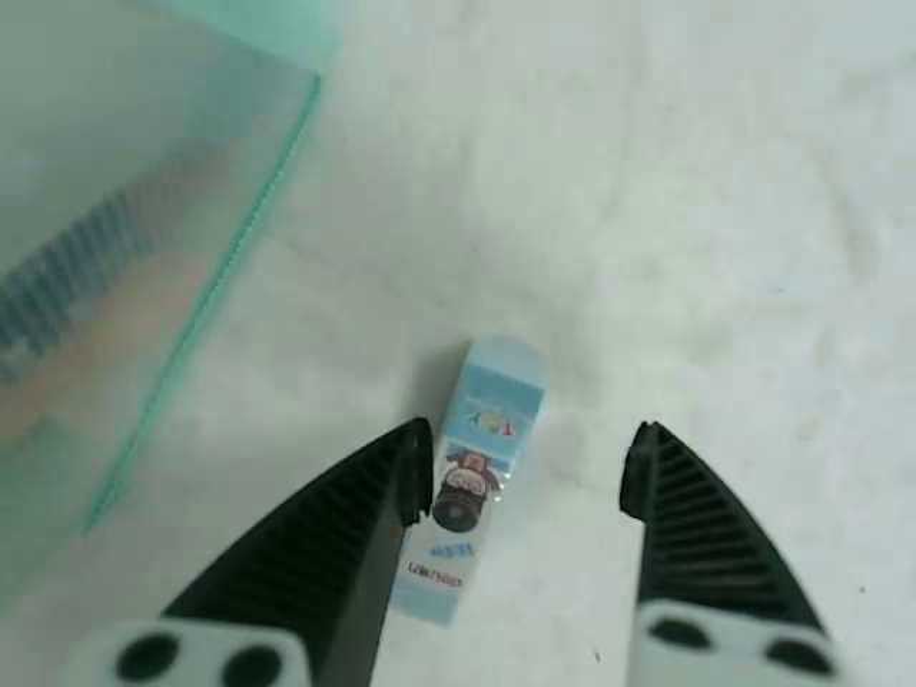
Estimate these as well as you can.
Please work out how wide the small light-blue rectangular eraser is. Use inches. Digits only.
0.6
Quick question, how long is the small light-blue rectangular eraser in inches? Digits only.
2.6
Estimate the distance between the camera and the white table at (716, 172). Use inches. Digits only.
5.3
How far does the translucent teal-edged plastic pouch lie from the point of view of this shot in inches? Digits only.
5.5
Tell me the distance between the printed wrapper at (473, 481) and the translucent teal-edged plastic pouch at (130, 188). Use inches. Digits only.
3.8
